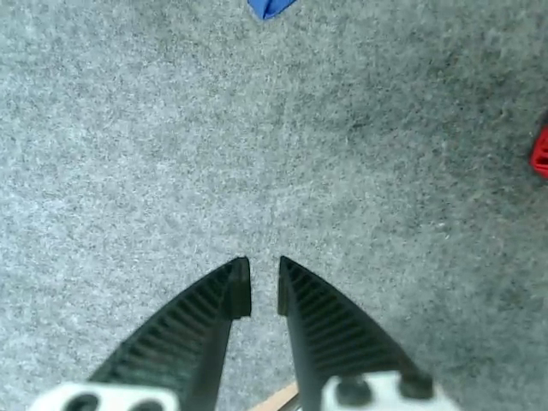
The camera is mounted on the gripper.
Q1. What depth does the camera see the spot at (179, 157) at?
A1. 18.6 cm

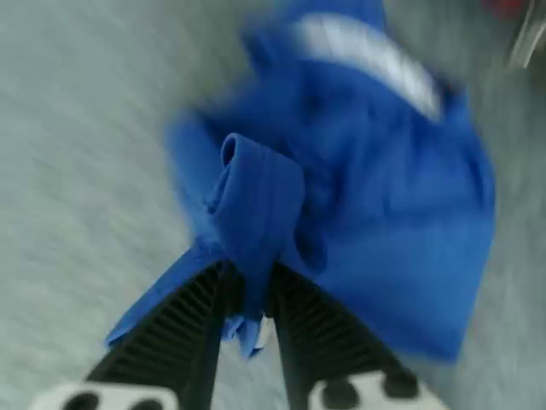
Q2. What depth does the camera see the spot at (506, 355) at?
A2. 25.8 cm

